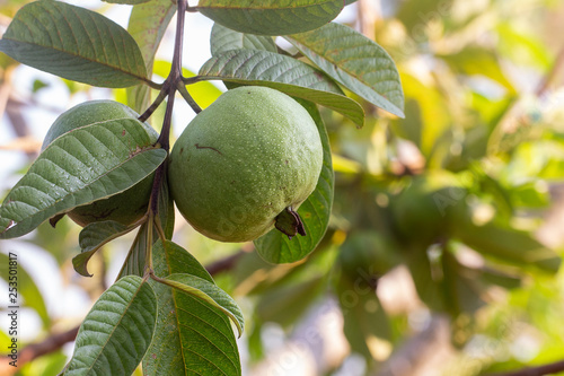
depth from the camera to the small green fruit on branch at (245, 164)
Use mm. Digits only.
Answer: 343
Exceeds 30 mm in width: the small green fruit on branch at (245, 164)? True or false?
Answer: true
